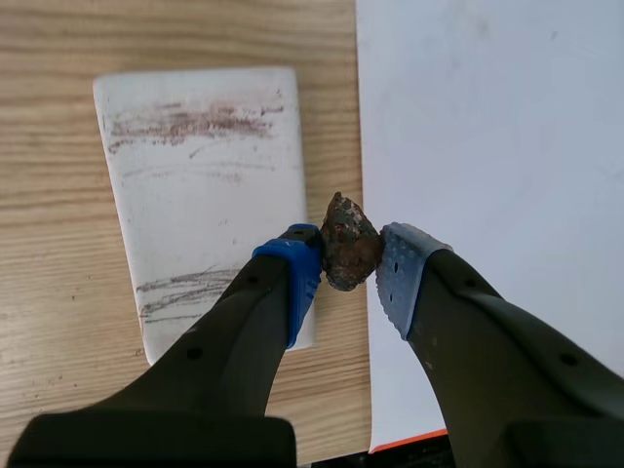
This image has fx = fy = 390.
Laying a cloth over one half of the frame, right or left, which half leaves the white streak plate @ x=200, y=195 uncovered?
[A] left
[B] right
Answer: B
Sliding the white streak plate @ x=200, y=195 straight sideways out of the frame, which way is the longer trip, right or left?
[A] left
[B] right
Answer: B
